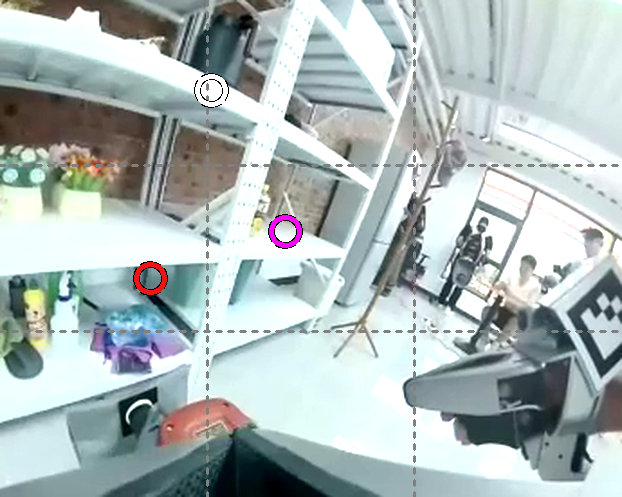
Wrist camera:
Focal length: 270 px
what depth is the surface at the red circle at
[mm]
1200 mm
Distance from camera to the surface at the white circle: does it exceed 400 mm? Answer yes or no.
yes
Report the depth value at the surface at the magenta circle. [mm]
1525 mm
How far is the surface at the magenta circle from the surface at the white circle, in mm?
992 mm
